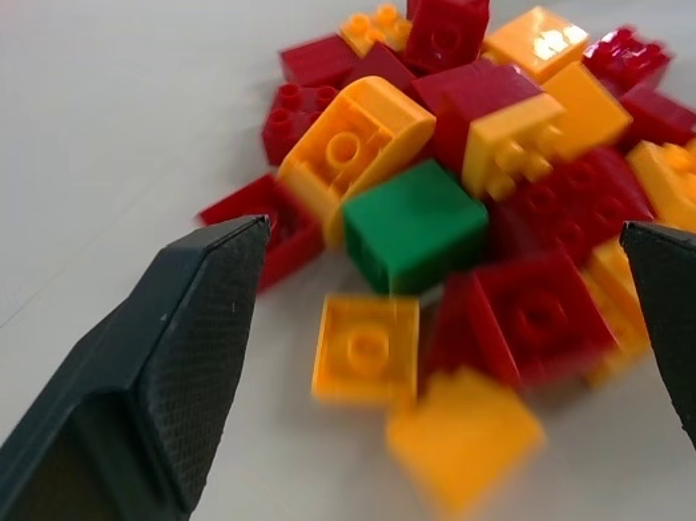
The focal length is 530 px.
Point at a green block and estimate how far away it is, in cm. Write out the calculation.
Location: (413, 223)
Endpoints: (355, 261), (477, 200)
Size in the image = √((477 − 355)² + (261 − 200)²) = 136 px
Physical size ≈ 4.5 cm
Depth = focal length × physical size ÷ size in the image = 530 × 4.5 ÷ 136 = 17.5 cm
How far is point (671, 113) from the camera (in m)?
0.186
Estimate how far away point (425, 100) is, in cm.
17.9
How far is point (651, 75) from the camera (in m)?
0.212
